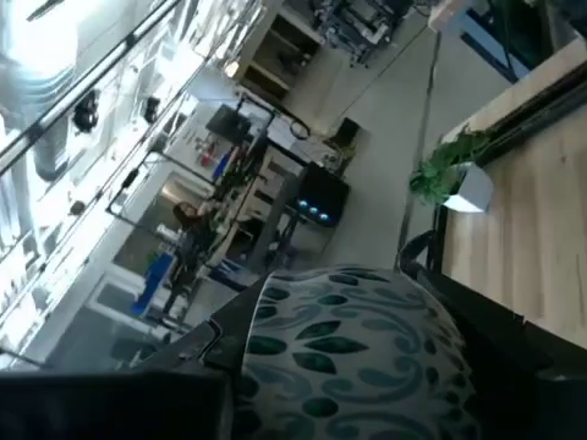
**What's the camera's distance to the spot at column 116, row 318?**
Around 425.2 cm

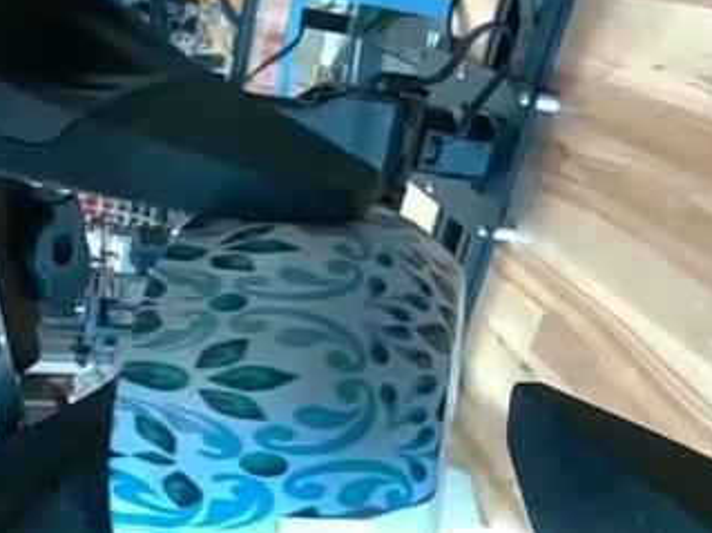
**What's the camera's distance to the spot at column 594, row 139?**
Around 53.1 cm

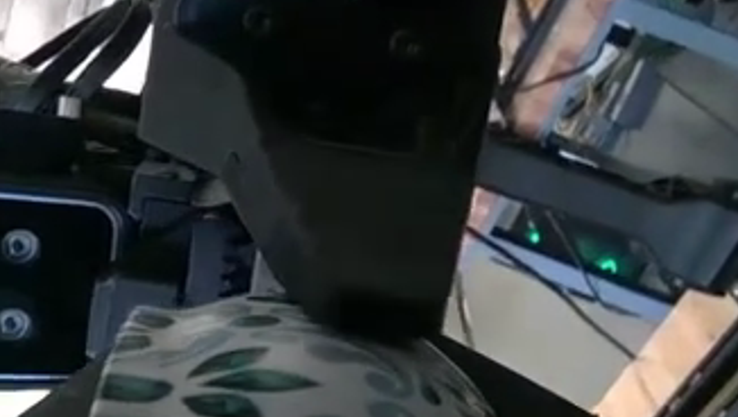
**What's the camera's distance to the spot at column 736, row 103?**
Around 227.0 cm

